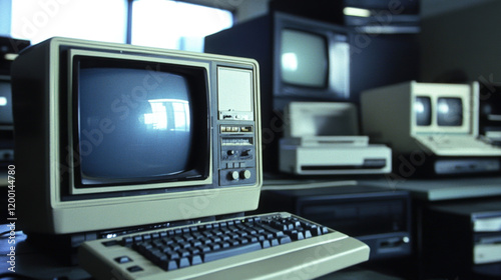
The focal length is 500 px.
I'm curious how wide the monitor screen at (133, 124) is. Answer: 22.2 cm
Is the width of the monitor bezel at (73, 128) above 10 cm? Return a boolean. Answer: True
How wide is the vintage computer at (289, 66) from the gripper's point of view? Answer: 36.2 cm
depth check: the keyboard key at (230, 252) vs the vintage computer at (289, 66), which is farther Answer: The vintage computer
